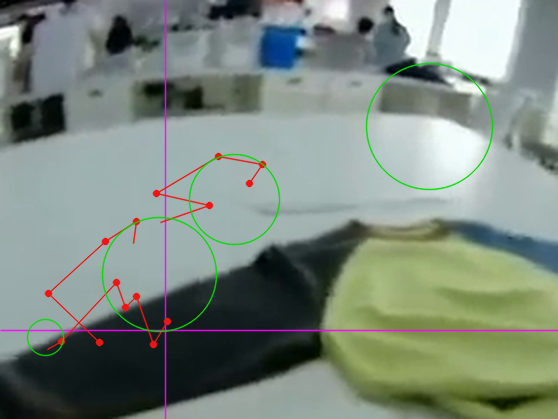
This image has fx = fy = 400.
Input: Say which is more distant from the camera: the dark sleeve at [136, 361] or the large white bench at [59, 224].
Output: the large white bench
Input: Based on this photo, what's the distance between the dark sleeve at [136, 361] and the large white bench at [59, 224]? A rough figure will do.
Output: about 30 centimeters
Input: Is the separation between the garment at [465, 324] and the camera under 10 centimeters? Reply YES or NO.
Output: NO
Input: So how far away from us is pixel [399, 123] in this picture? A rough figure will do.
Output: about 108 centimeters
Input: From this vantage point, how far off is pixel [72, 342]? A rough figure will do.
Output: about 29 centimeters
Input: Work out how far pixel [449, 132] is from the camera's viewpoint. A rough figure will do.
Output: about 105 centimeters
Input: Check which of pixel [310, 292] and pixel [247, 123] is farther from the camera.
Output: pixel [247, 123]
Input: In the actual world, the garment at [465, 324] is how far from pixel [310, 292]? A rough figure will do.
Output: about 14 centimeters
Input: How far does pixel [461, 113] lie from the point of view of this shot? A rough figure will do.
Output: about 272 centimeters
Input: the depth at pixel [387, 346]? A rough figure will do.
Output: about 28 centimeters
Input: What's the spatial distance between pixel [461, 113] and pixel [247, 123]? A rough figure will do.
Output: about 231 centimeters
